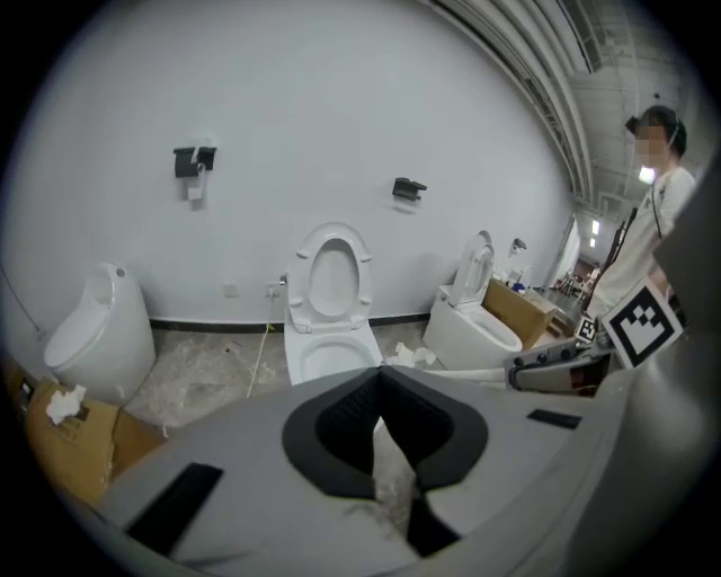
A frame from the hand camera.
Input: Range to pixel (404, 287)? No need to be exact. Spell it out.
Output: One hundred thirty-one centimetres
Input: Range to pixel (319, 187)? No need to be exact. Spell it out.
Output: Seventy-six centimetres
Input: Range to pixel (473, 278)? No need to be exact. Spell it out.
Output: One hundred five centimetres
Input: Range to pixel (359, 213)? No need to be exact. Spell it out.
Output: Ninety-one centimetres
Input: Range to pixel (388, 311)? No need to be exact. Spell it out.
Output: One hundred thirty-eight centimetres
